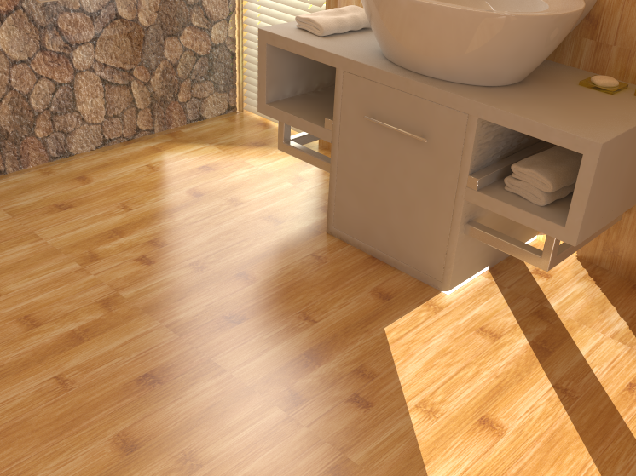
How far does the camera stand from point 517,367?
1860mm

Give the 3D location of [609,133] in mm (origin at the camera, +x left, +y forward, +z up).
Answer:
(-673, 1720, 242)

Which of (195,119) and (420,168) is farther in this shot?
(195,119)

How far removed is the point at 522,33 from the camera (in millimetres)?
1822

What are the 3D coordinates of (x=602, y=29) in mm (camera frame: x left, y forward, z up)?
(-788, 2081, 579)

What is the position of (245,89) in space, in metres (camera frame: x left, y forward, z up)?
(0.30, 3.27, 0.63)

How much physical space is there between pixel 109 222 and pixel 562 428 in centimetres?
149

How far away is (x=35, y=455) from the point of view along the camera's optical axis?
1.55 meters

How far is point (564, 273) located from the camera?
7.44 feet

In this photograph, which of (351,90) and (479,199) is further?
(351,90)

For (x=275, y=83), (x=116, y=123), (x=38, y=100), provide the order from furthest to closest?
(x=116, y=123) → (x=38, y=100) → (x=275, y=83)

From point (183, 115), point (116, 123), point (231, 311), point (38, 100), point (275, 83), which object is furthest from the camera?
point (183, 115)

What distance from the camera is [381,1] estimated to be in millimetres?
1944

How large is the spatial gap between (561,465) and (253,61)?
2131 millimetres

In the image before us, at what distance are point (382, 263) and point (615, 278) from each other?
0.72m

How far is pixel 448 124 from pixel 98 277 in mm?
1043

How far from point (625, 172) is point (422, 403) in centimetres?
77

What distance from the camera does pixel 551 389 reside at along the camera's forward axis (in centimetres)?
179

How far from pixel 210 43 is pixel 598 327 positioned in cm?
186

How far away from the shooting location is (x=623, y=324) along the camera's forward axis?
204 cm

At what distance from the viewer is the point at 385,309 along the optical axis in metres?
2.06

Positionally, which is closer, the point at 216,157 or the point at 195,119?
the point at 216,157

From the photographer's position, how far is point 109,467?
153 centimetres
